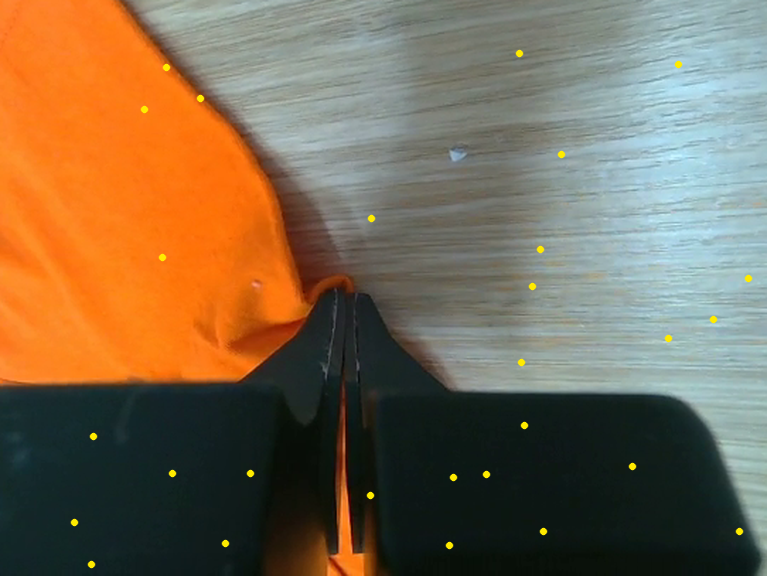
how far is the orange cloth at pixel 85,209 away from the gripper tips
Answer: 80 mm
